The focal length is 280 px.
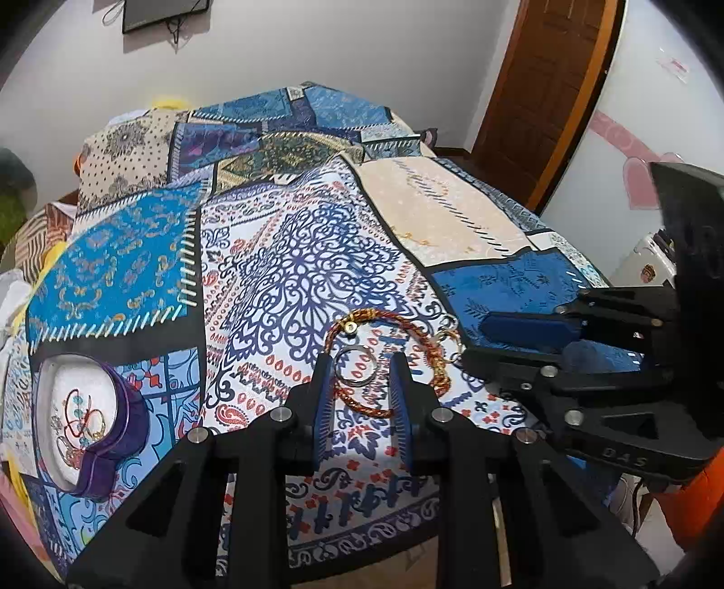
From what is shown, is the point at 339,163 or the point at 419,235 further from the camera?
the point at 339,163

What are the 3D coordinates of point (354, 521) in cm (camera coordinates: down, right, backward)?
(8.7, -0.3, -7.9)

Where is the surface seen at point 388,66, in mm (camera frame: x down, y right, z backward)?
(-1266, 141, -1184)

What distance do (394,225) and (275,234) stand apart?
0.096 metres

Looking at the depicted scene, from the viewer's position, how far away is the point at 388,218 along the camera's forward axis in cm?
22.8

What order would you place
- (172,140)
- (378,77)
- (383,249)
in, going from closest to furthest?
(383,249) < (172,140) < (378,77)

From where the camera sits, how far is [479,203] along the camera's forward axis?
292 mm

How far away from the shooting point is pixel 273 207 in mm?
248

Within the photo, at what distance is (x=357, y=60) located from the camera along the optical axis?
1.093 metres

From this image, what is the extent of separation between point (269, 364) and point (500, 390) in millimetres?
114

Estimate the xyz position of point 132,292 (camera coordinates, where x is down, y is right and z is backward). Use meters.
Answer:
(0.001, -0.196, -0.176)

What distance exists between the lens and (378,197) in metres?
0.248

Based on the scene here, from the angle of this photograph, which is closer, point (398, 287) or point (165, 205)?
point (398, 287)

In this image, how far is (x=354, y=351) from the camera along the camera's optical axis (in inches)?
5.47

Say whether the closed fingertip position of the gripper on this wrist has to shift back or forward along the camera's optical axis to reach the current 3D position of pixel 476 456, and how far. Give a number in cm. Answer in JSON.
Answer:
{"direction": "back", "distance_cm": 7.2}

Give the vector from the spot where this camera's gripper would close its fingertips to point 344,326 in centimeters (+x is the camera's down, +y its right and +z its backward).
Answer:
(-1.7, -0.9, -1.5)

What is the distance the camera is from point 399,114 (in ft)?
4.913

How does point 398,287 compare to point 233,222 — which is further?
point 233,222

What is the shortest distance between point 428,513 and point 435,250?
0.174 meters

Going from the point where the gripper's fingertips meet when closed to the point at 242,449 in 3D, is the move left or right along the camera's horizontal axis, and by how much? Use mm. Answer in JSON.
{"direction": "left", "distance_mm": 35}

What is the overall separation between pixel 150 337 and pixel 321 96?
0.699 metres

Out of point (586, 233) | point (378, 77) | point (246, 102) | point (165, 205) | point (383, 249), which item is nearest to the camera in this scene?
point (383, 249)

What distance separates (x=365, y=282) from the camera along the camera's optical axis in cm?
16.8

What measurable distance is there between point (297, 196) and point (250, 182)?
91 millimetres

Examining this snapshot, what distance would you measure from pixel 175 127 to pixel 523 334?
0.648m

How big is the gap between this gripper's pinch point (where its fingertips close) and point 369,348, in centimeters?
1.3

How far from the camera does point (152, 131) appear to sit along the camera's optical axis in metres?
0.359
